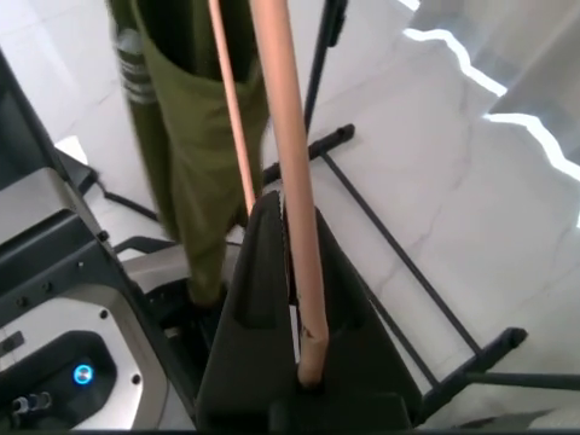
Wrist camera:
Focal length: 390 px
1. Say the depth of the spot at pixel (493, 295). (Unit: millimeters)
1118 millimeters
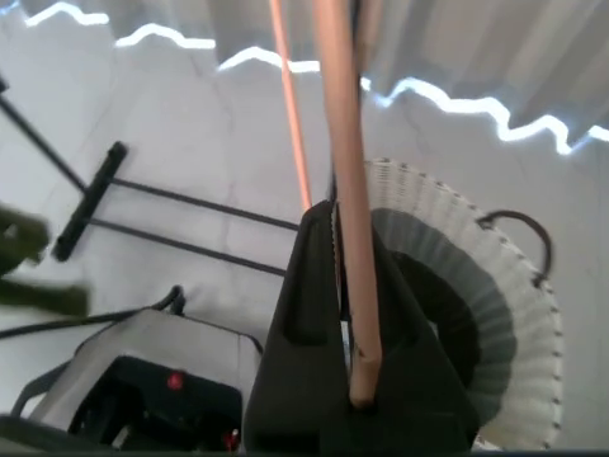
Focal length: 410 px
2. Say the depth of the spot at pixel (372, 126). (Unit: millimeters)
1369 millimeters
